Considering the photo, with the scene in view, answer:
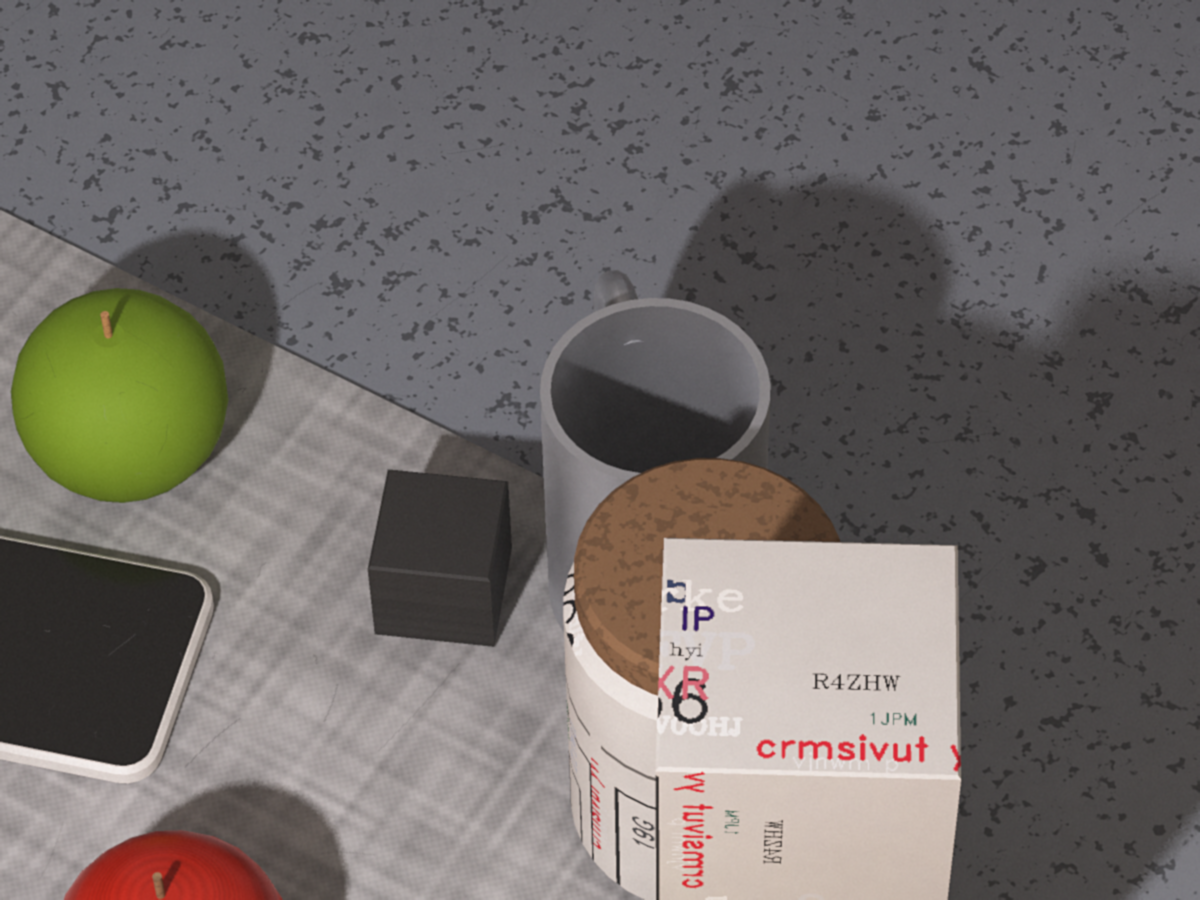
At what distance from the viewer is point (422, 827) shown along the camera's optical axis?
1178 millimetres

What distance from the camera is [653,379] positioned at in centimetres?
119.1

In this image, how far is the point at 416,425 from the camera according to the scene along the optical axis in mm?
1264

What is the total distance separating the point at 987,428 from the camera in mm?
1263

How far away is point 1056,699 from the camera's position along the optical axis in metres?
1.203

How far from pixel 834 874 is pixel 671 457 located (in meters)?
0.258

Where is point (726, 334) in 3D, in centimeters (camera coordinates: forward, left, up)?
(115.9, -3.7, 3.4)

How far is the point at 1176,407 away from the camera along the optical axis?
1.267 meters

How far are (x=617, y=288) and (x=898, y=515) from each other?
12.7 cm

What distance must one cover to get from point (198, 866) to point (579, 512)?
0.151m

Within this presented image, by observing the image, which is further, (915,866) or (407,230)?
(407,230)

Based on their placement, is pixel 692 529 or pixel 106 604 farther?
pixel 106 604

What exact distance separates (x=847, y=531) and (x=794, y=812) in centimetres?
28.3

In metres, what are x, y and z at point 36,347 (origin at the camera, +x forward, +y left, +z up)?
(1.216, 0.172, 0.031)

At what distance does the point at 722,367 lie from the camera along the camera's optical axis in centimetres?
117.4

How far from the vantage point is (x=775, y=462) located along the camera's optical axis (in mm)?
1256

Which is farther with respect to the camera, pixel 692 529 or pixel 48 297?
pixel 48 297

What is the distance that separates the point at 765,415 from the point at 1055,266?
0.648 feet

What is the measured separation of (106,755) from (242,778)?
0.041 meters

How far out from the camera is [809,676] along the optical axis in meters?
0.967

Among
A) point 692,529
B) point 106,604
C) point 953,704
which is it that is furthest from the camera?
point 106,604

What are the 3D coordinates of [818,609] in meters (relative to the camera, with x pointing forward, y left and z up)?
(0.979, -0.054, -0.039)

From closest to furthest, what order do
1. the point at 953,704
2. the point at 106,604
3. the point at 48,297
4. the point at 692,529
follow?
the point at 953,704 → the point at 692,529 → the point at 106,604 → the point at 48,297
